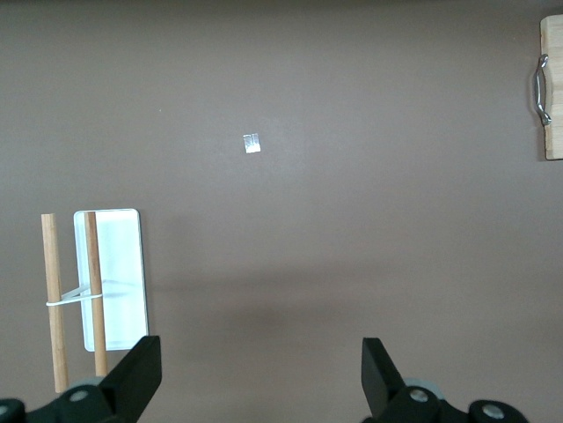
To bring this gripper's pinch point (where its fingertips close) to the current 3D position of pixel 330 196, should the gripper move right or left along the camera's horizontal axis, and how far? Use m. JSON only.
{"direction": "right", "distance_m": 0.089}

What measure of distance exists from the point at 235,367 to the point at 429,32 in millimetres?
665

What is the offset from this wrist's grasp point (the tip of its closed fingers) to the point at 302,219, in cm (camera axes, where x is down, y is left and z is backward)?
(-5.4, -4.1, -41.8)

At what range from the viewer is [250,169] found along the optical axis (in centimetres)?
57.5

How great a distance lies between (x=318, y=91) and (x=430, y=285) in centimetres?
38.6

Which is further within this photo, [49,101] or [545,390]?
[545,390]

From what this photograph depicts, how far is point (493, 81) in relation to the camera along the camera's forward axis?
0.58 meters

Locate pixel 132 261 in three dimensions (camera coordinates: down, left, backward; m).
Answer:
(0.077, 0.256, -0.572)

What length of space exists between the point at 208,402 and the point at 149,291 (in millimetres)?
220

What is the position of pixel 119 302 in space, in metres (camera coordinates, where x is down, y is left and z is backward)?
(0.148, 0.280, -0.574)

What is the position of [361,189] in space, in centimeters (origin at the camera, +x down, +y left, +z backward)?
(-4.3, -13.1, -58.3)

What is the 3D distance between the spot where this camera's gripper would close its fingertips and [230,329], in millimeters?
452

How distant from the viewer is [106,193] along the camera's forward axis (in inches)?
22.44

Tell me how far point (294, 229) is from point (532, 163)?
1.416 ft

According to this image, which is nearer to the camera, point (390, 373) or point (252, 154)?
point (390, 373)

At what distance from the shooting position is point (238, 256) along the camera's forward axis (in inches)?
22.90

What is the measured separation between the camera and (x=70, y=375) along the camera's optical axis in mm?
582

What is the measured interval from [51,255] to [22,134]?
26.0cm

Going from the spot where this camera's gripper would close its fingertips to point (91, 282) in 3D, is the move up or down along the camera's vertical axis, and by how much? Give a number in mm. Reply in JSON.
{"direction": "down", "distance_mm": 31}

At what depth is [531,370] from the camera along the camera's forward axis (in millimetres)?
607

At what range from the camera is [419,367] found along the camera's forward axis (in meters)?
0.60

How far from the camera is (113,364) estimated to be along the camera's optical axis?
58.3 cm

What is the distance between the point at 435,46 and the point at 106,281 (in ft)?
2.25

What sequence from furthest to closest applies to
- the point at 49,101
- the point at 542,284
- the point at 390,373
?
the point at 542,284, the point at 49,101, the point at 390,373

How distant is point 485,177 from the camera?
0.59m

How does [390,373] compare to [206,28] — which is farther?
[206,28]

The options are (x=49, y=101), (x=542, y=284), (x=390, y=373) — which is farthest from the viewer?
(x=542, y=284)
